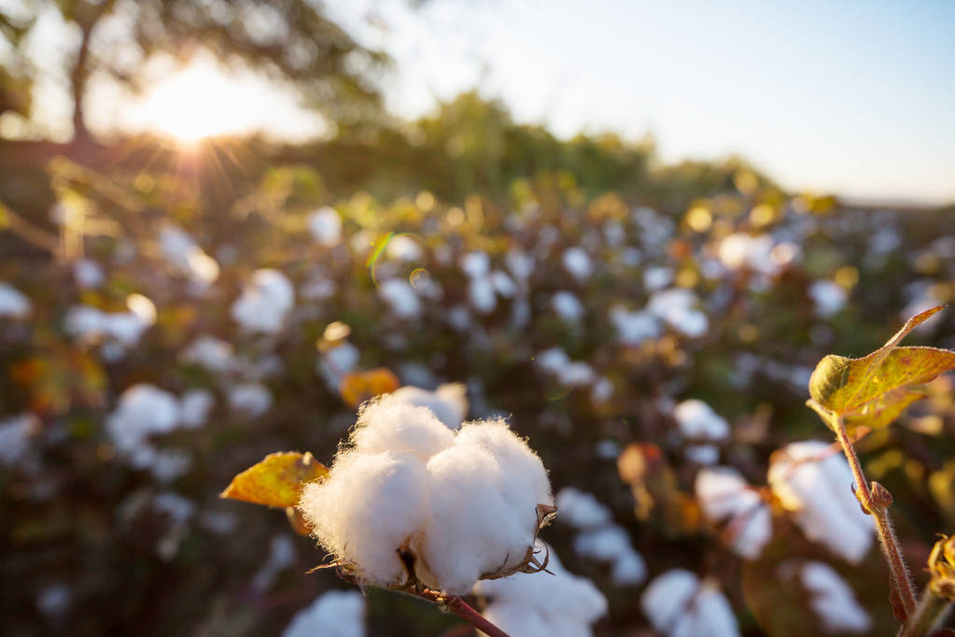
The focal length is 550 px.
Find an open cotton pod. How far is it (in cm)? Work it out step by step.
Pixel: (429, 500)
Edge pixels: (301, 498), (552, 503)
Size in pixels = √((552 - 301)² + (503 - 498)²) = 251 px
Actual size ≈ 7.5 cm
Depth = focal length · actual size / size in pixels = 550 · 7.5 / 251 = 16.4 cm
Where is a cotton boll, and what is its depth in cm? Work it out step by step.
Pixel: (469, 521)
Edge pixels: (461, 594), (465, 426)
Size in pixels = √((465 - 461)² + (594 - 426)²) = 168 px
Actual size ≈ 4.9 cm
Depth = focal length · actual size / size in pixels = 550 · 4.9 / 168 = 16.0 cm
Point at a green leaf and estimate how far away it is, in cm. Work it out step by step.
Pixel: (275, 479)
Edge pixels: (219, 497), (324, 465)
Size in pixels = √((324 - 219)² + (497 - 465)²) = 110 px
Actual size ≈ 3.8 cm
Depth = focal length · actual size / size in pixels = 550 · 3.8 / 110 = 19.0 cm
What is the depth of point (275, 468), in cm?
19.2
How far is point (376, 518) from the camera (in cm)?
15.9
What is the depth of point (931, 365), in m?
0.173
